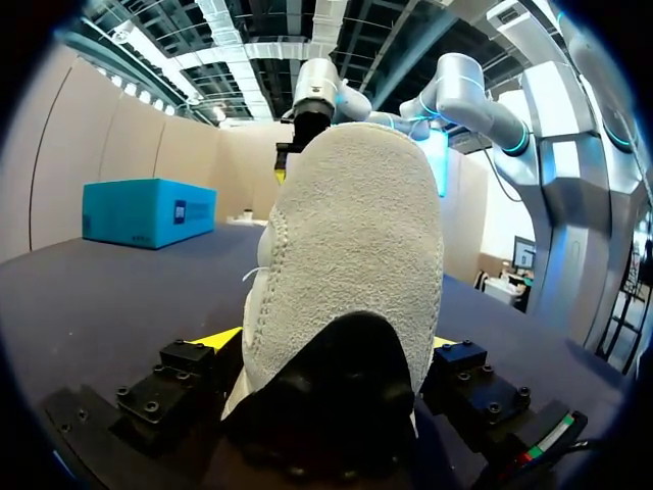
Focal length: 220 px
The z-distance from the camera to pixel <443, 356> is 6.8 centimetres.
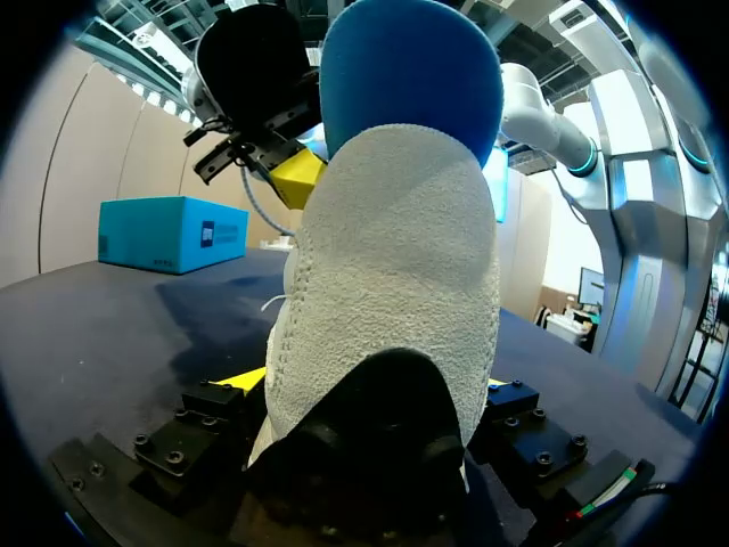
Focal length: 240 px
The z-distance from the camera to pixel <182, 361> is 13.0 centimetres.
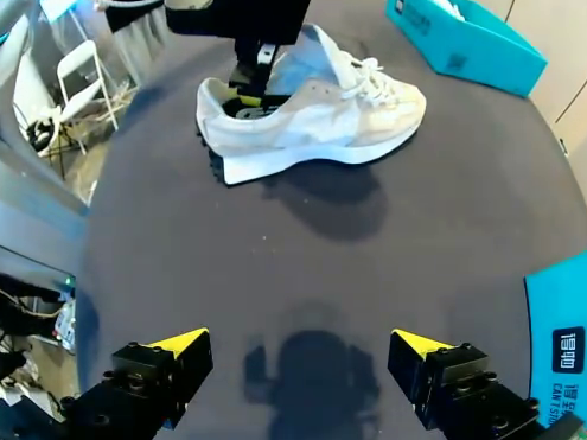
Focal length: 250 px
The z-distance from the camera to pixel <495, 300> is 21.4 centimetres.
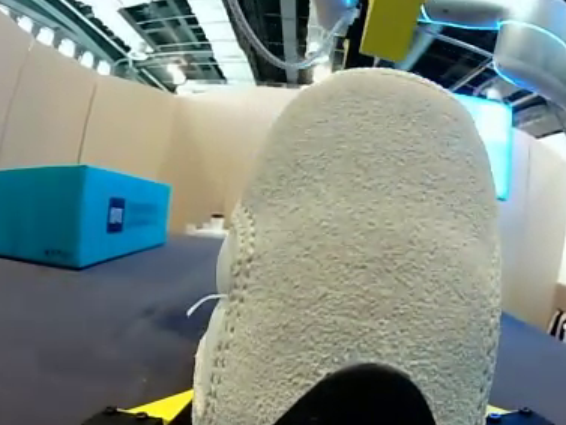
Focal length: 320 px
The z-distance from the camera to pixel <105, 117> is 222.0 centimetres.
